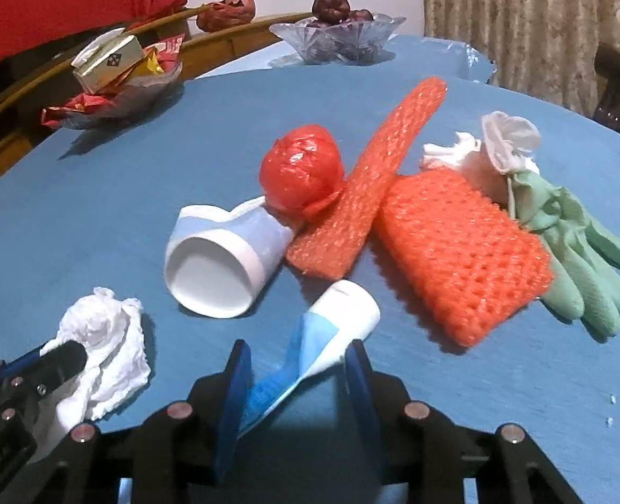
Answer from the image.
Q: Tell me how much more distant the spot at [120, 282] is than the spot at [75, 319]. A rough figure will do.
A: 7 centimetres
Q: Quick one: the spot at [207, 449] nearer the lens than the spot at [75, 188]? Reply YES or NO.
A: YES
Q: Estimate the real-world distance between the spot at [362, 496] and the spot at [75, 319]. A rough figure will do.
A: 16 centimetres
Q: What's the difference between how far the spot at [217, 354] is and how far the spot at [232, 392] is from the camera? A rough figure will do.
A: 7 centimetres
